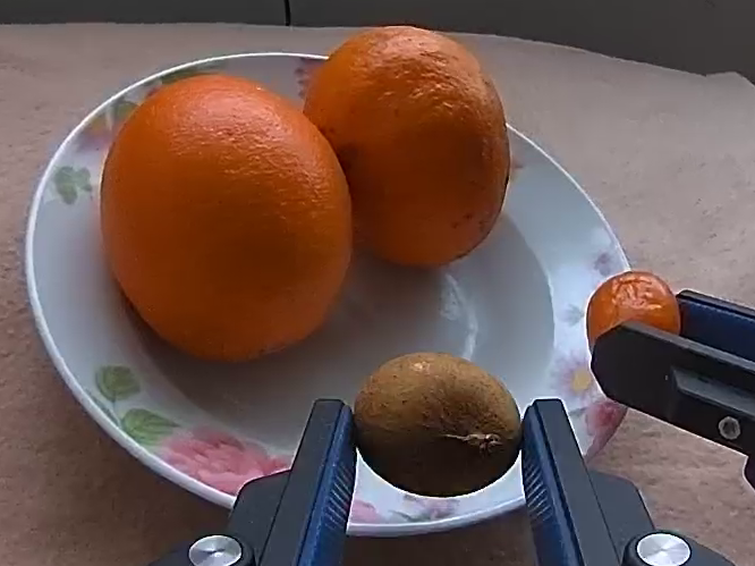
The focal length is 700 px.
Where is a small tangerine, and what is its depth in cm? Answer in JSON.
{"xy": [632, 304], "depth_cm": 16.6}
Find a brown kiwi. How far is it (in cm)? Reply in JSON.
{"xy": [439, 423], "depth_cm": 11.3}
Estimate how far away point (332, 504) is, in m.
0.095
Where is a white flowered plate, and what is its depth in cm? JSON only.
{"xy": [62, 213], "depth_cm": 16.8}
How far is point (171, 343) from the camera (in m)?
0.160
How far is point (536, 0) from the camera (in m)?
0.540
